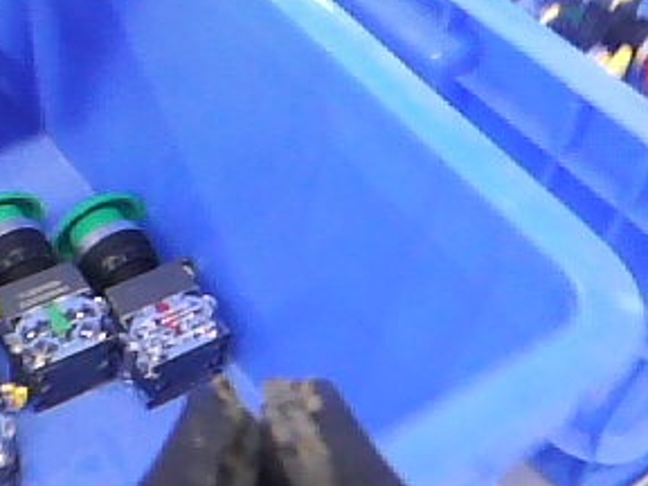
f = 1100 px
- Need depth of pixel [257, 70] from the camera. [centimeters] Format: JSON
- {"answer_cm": 33.3}
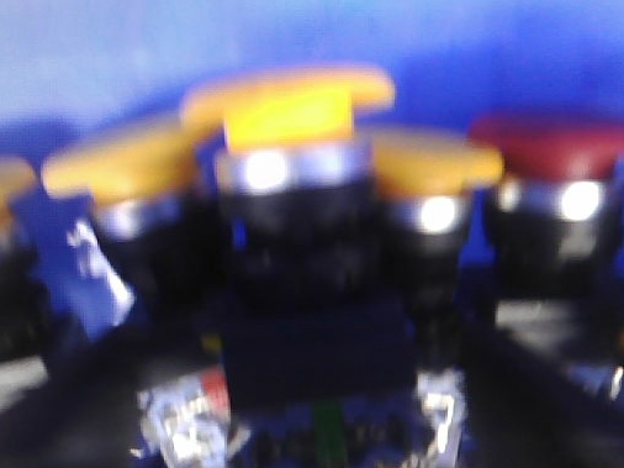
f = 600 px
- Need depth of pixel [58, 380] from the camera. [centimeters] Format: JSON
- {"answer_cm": 8.9}
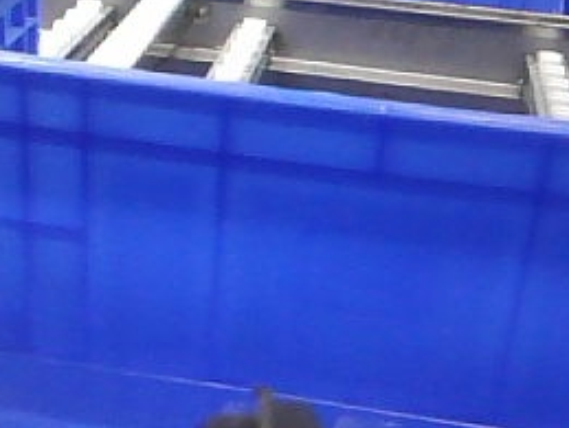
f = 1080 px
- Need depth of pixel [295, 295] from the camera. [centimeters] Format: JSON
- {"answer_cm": 50.6}
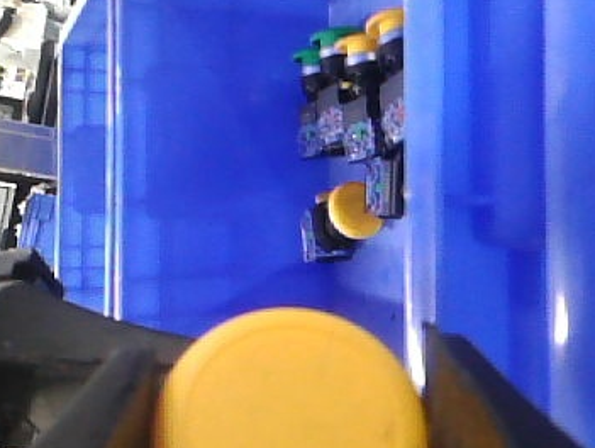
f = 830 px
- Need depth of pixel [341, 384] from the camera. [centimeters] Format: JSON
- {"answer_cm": 11.5}
